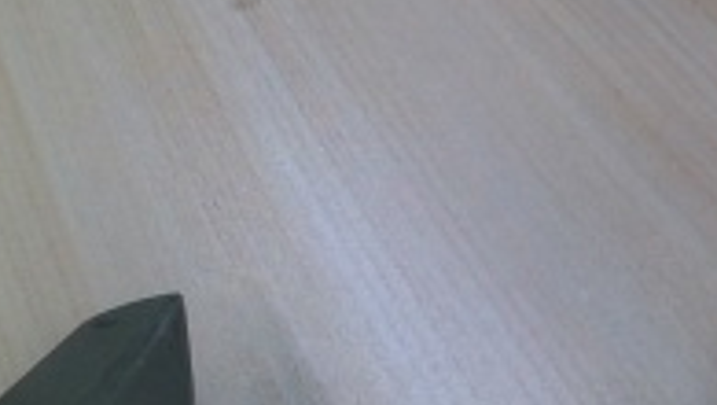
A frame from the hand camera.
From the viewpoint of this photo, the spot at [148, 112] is 13.7 centimetres away.
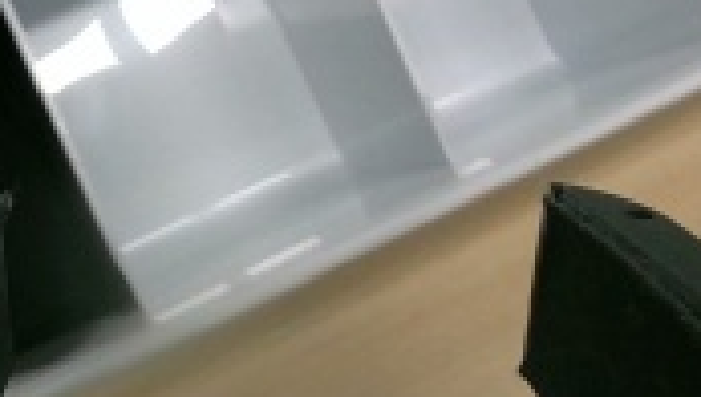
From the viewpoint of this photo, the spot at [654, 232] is 9.3 centimetres away.
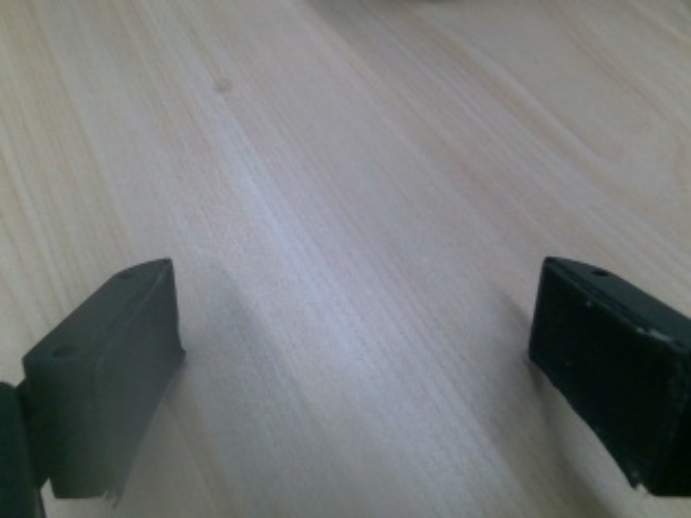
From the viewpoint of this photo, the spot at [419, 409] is 9.8 centimetres away.
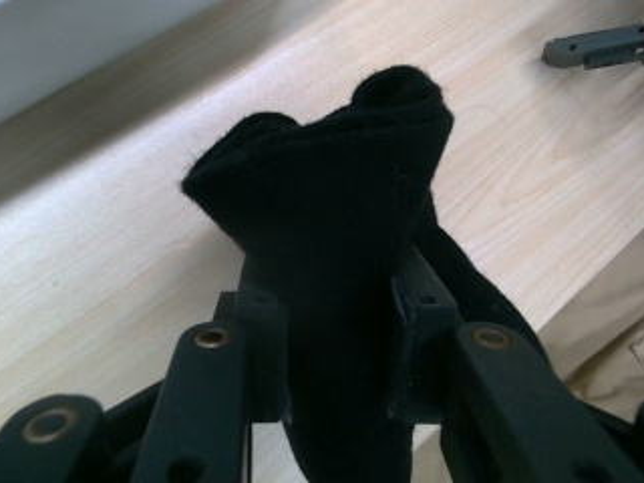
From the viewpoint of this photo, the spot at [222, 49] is 17.7 centimetres away.
